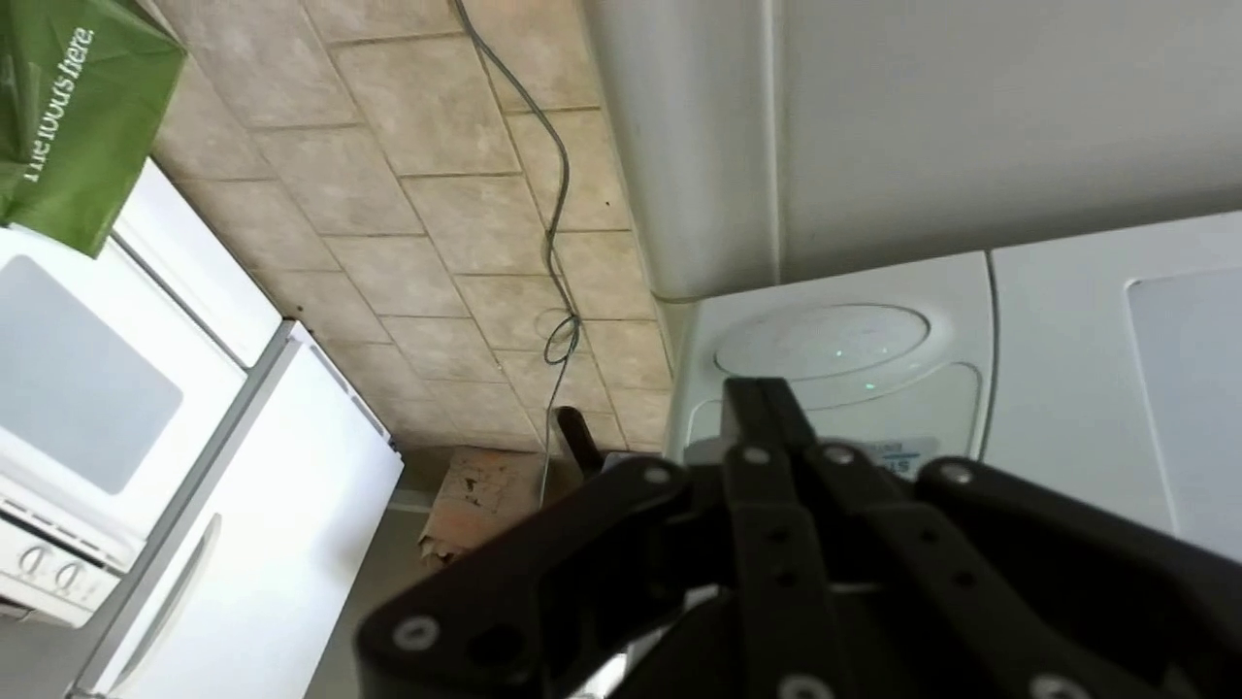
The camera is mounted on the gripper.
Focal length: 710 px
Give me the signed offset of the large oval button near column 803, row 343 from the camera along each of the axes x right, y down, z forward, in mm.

(55, -3, 218)

